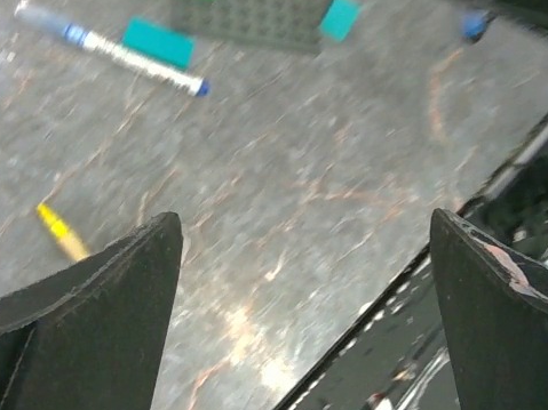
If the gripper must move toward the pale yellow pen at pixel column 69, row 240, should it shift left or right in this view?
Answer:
left
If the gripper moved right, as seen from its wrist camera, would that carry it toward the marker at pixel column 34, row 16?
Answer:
no
